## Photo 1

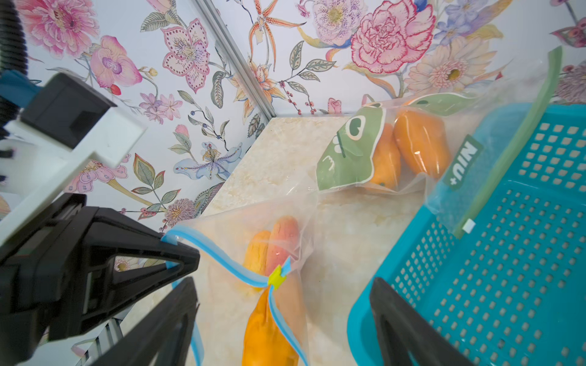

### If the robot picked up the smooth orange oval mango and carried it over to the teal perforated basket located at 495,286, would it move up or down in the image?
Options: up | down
down

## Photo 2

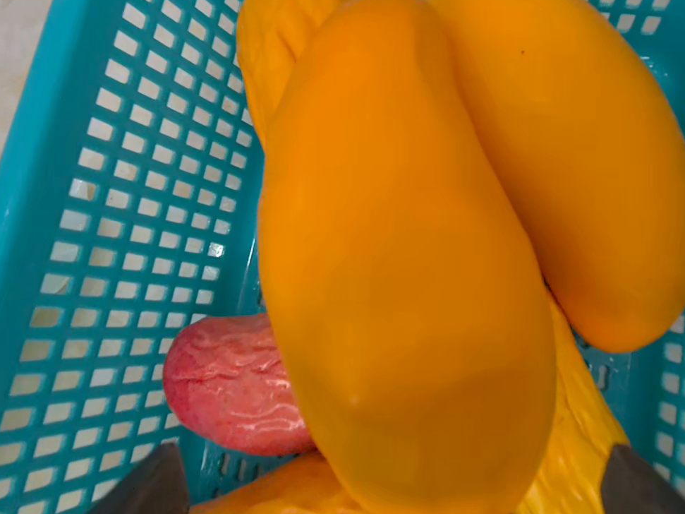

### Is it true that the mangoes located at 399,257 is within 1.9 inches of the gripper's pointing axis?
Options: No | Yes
Yes

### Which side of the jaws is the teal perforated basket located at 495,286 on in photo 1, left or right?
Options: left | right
right

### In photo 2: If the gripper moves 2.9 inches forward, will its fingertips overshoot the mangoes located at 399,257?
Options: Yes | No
Yes

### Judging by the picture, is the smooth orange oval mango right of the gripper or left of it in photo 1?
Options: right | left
right

